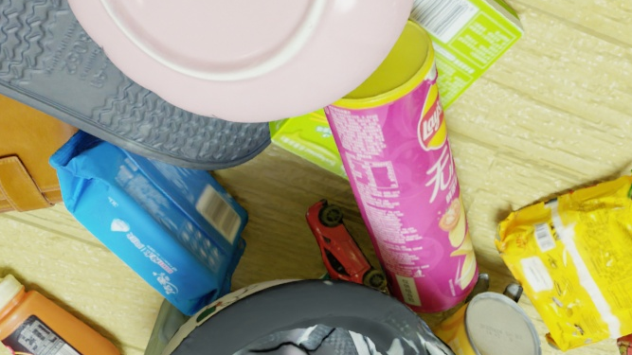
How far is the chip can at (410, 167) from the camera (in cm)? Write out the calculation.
Opposite edges: (405, 24), (462, 301)
True span across the line of sight ≈ 18.3 cm
Span in the image = √((462 − 405)² + (301 − 24)²) = 283 px
Focal length ≈ 870 px
Depth = focal length × true span / span in the image = 870 × 18.3 / 283 = 56.3 cm
